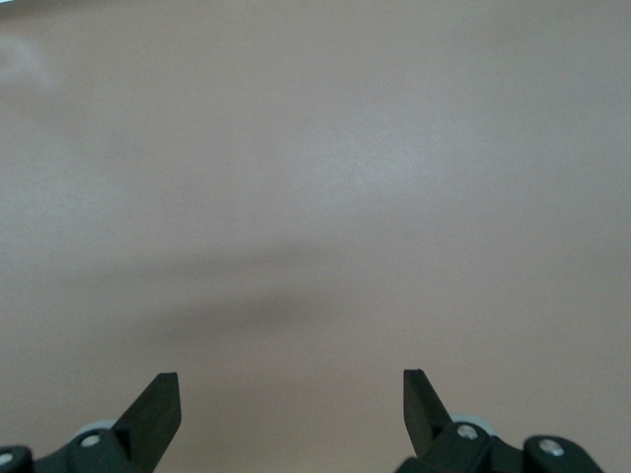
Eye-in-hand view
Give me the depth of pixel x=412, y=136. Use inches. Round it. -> 24
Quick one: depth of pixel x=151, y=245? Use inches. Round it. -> 25
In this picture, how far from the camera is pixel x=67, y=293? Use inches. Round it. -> 25
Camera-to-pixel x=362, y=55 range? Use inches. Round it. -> 23
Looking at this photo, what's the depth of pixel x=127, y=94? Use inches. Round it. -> 24
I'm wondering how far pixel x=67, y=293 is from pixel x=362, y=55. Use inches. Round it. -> 24
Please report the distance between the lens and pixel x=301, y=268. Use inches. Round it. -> 25
